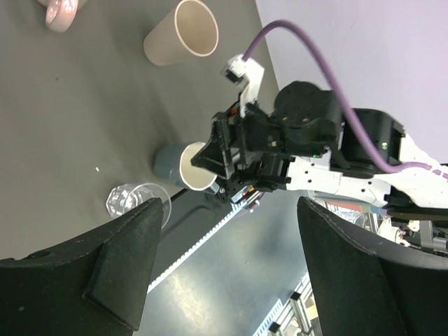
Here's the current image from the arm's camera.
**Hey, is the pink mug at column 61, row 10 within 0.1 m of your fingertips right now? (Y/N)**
N

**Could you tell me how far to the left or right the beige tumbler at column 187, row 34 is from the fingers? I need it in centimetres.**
7.9 cm to the left

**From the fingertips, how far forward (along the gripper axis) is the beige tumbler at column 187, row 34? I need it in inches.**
roughly 16.7 in

